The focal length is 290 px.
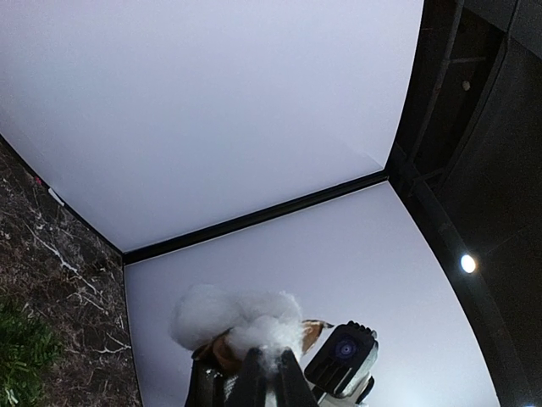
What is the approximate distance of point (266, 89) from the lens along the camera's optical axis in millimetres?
584

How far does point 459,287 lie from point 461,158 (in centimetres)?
121.7

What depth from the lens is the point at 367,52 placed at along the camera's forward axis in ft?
1.84

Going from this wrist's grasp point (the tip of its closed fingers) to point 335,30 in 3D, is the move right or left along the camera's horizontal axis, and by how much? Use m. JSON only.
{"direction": "right", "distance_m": 0.142}

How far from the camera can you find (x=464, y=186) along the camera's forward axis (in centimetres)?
228.3

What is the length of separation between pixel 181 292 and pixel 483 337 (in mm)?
2660

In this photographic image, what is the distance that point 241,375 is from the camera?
72 millimetres

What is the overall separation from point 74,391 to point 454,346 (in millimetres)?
924

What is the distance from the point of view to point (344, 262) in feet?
2.72

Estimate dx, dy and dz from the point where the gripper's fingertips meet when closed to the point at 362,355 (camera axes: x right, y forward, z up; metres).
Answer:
(0.064, 0.078, -0.048)

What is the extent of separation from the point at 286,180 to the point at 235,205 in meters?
0.17

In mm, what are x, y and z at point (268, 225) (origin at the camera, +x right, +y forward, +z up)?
(16, 942, -67)

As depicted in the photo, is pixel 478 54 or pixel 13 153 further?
pixel 478 54

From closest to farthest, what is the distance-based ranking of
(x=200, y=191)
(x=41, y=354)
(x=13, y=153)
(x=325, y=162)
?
(x=41, y=354) < (x=13, y=153) < (x=200, y=191) < (x=325, y=162)

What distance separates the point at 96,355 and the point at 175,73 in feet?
2.05

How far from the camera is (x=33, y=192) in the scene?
487 millimetres

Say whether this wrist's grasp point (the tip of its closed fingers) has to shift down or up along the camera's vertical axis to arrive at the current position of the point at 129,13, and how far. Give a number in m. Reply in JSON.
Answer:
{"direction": "up", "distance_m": 0.365}

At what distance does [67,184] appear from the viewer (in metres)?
0.60

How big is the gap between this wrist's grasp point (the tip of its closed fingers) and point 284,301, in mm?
27

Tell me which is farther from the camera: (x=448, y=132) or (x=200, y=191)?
(x=448, y=132)

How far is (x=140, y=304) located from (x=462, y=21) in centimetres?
286.9

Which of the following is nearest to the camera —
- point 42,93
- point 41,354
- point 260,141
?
point 41,354

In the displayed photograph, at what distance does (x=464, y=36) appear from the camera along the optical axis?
174.4 cm

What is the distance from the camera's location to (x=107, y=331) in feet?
2.00

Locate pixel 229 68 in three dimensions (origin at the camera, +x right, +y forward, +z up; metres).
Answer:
(-0.067, 0.517, 0.262)

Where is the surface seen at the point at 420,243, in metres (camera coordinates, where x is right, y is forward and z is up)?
(0.490, 0.814, -0.123)

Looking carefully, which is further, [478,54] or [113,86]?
[478,54]
